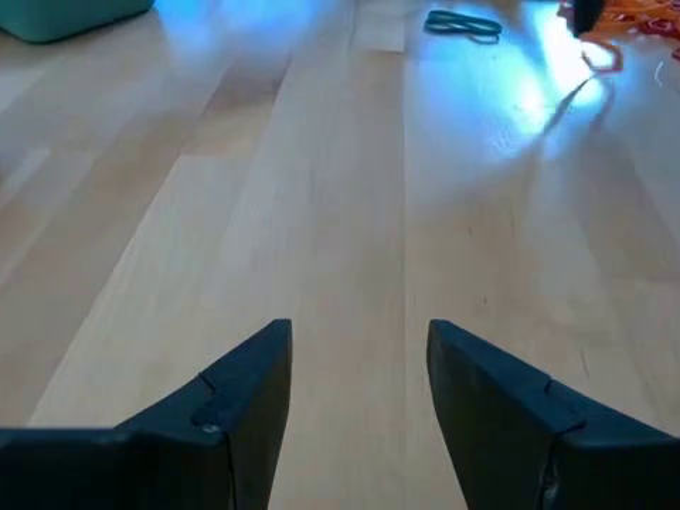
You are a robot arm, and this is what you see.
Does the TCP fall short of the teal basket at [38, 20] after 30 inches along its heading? Nope.
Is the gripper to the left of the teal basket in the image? Nope.
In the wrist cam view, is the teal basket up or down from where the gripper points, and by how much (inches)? up: 4.4
